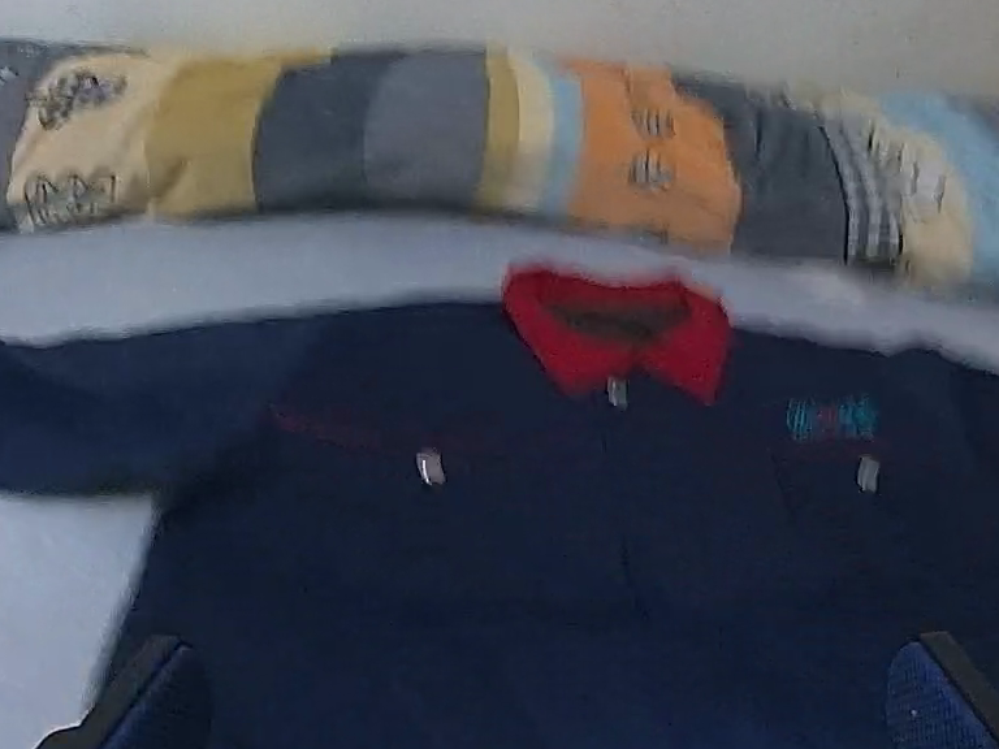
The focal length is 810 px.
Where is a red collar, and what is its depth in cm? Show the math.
Pixel: (617, 336)
Opposite edges: (511, 326), (728, 347)
Size in pixels = √((728 − 511)² + (347 − 326)²) = 218 px
Physical size ≈ 16.0 cm
Depth = focal length × physical size ÷ size in pixels = 810 × 16.0 ÷ 218 = 59.4 cm
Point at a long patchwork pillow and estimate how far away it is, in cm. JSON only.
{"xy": [459, 168], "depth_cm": 71.1}
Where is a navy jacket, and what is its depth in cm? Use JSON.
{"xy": [588, 596], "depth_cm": 36.6}
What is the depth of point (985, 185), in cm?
79.1
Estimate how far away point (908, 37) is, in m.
1.190
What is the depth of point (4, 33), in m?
0.951
